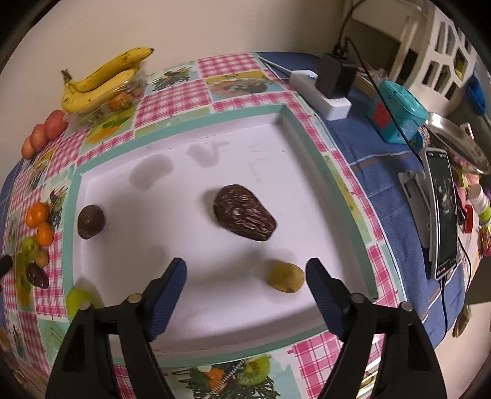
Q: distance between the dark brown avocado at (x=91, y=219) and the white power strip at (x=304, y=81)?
34.4 centimetres
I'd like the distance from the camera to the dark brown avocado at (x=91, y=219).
14.6 centimetres
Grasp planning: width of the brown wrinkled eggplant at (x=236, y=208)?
3.4 centimetres
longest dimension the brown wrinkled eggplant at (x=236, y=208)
5.5 centimetres
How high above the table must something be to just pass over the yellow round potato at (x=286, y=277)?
2.1 centimetres
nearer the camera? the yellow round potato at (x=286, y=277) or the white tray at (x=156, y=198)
The yellow round potato
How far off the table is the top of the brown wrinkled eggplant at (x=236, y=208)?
3.3 centimetres
